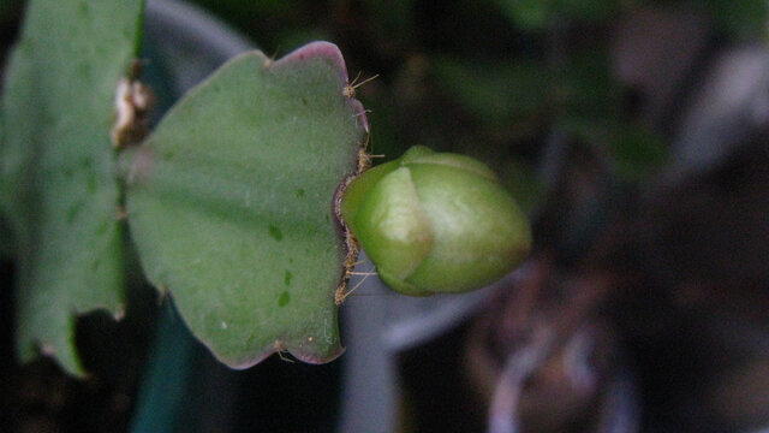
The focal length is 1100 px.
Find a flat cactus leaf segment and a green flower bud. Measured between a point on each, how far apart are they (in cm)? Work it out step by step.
Flat cactus leaf segment: at (250, 203), depth ≈ 9.3 cm
Green flower bud: at (435, 224), depth ≈ 8.1 cm
Difference across the image ≈ 1.5 cm
Depth difference = 9.3 - 8.1 = 1.2 cm
Distance = √(difference across the image² + depth difference²) = √(1.5² + 1.2²) = 1.9 cm
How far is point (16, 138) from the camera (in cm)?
11.8
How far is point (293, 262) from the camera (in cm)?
8.8
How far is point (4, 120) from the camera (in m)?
0.120
